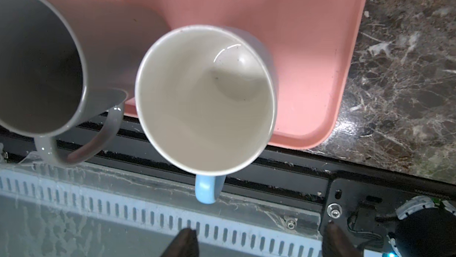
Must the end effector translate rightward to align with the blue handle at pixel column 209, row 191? no
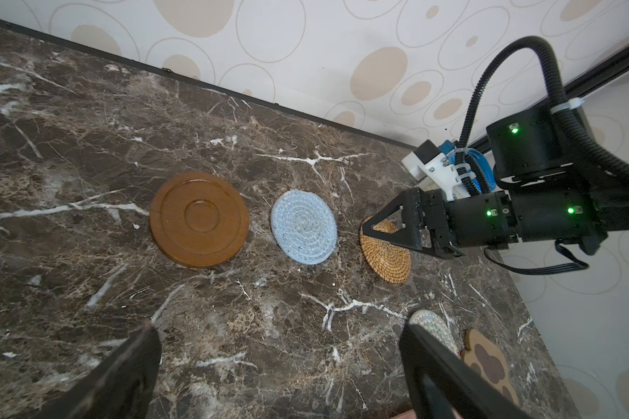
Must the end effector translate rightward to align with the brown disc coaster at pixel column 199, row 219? no
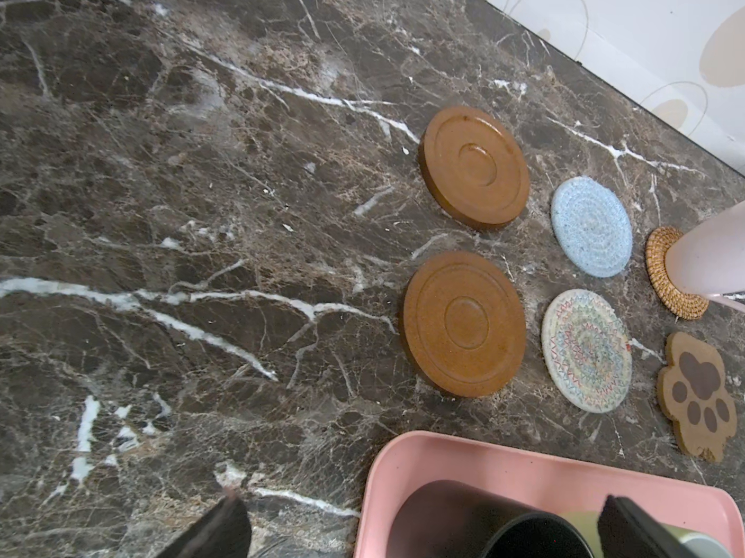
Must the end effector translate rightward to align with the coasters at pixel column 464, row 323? yes
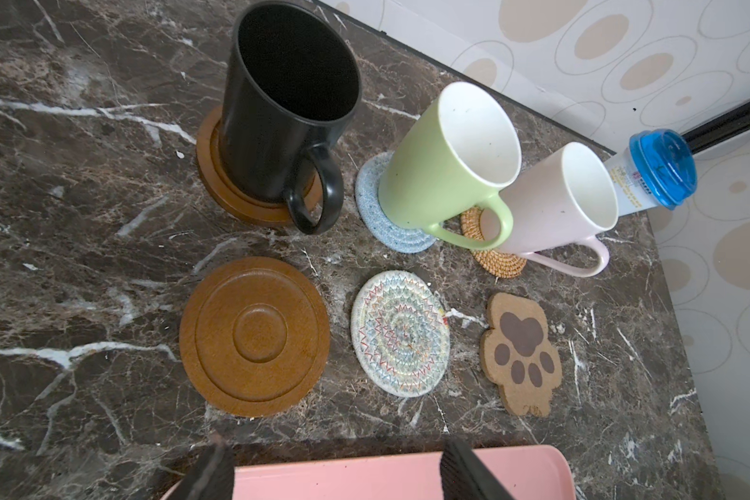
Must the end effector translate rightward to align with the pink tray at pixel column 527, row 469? yes
